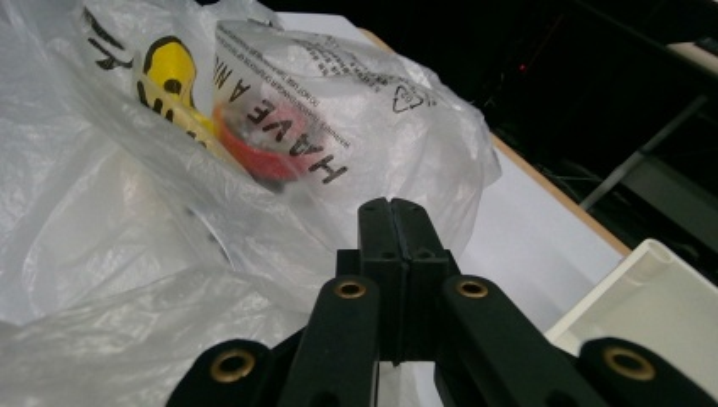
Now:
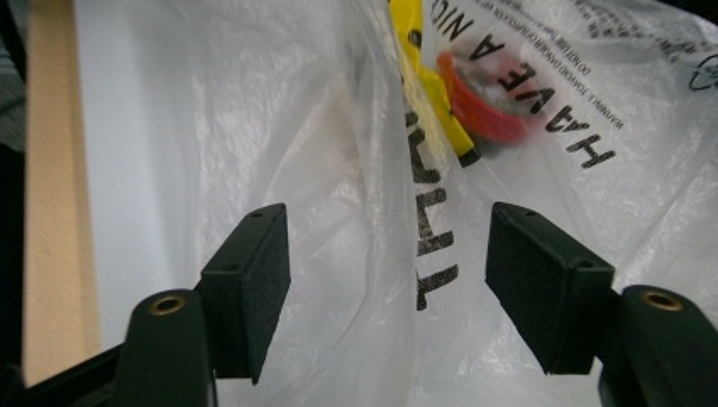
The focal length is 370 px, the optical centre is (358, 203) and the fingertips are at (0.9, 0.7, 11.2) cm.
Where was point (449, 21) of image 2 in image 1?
[218, 73]
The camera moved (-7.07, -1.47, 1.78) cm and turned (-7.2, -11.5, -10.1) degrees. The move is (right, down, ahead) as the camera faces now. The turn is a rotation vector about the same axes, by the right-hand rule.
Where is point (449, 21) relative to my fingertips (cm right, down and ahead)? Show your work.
Match in image 1: (218, 73)
Lens distortion: small
With the camera's turn undone = (218, 73) rotated by (7.2, 11.5, 10.1) degrees = (321, 9)
Shift in x = 321 - 449 = -128 px
Pixels from centre = 321 - 358 = -37 px
Depth = (focal length × move right - pixels from centre × move ahead) / shift = (370 × (-7.07) - (-37) × 1.78) / (-128) = (-2615.9 - (-65.86)) / (-128) = -2550.04 / (-128) = 19.9 cm
Right of the camera ≈ 5.0 cm
Down from the camera ≈ -9.9 cm
From the fingertips = (right, down, depth) - fingertips = (5.0, -9.9, 19.9) - (0.9, 0.7, 11.2) = (4.1, -10.6, 8.7) cm
Between the fingers? no
